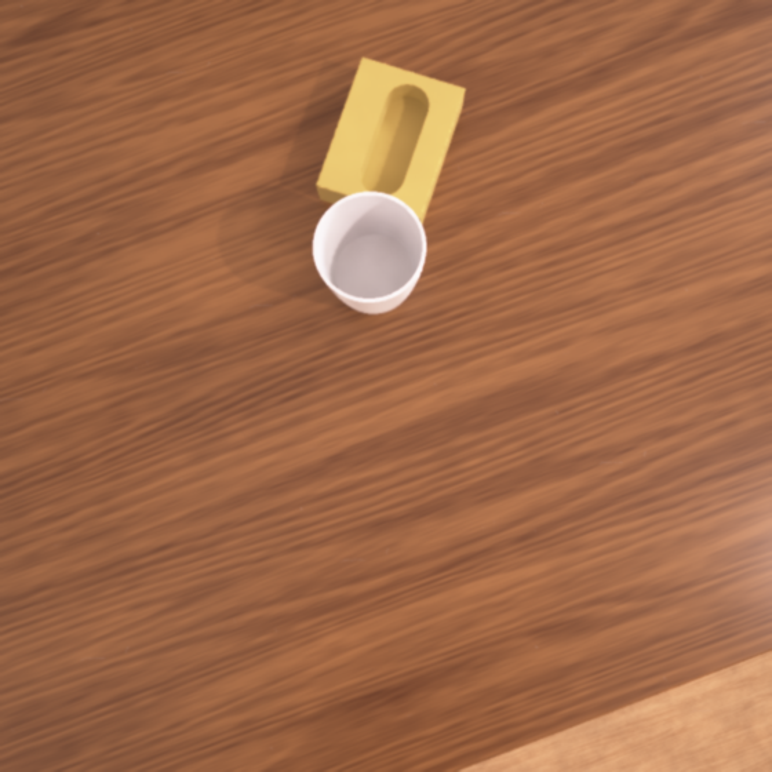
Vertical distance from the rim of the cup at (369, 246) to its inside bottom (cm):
5
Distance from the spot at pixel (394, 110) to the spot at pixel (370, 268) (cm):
10
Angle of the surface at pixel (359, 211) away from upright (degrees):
5
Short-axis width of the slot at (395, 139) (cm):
3
